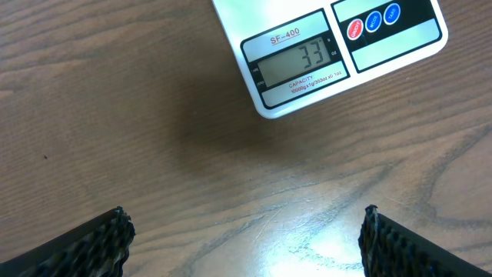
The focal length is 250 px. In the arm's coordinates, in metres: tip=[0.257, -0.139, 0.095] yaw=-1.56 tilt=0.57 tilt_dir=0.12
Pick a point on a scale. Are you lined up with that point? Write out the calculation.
Scale: at (315, 46)
Going straight down, the gripper lands at: (255, 195)
Gap right in the picture ≈ 0.044 m
Gap up in the picture ≈ 0.112 m
Picture right, in the arm's axes = (cos(yaw), sin(yaw)) = (cos(-1.56), sin(-1.56)) = (0.011, -1.000)
Picture up, in the arm's axes = (-sin(yaw), cos(yaw)) = (1.000, 0.011)
Move = gap right · picture right + gap up · picture up = 0.044 · (0.011, -1.000) + 0.112 · (1.000, 0.011) = (0.112, -0.043) m
Target = tip + move = (0.257, -0.139) + (0.112, -0.043) = (0.369, -0.182) m
Distance to move = √(0.112² + (-0.043)²) = 0.120 m
Lined up (within 0.02 m)? 0.120 ≥ 0.02, so no
